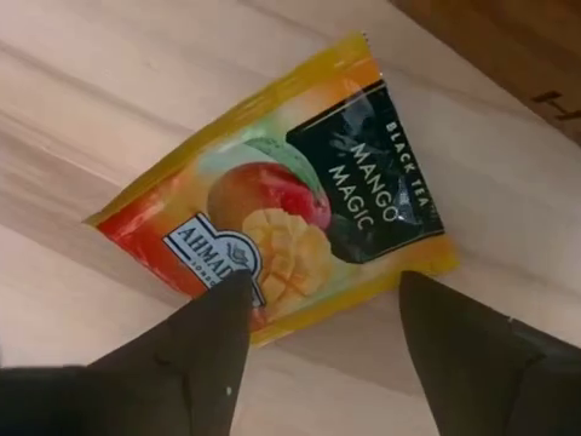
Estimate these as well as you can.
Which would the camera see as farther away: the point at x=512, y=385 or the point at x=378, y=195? The point at x=378, y=195 lies farther out.
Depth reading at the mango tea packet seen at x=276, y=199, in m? That's 0.092 m.
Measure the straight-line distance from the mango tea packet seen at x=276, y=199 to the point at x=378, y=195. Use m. 0.024 m
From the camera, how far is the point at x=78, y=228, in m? About 0.119 m.
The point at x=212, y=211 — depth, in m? Around 0.093 m.
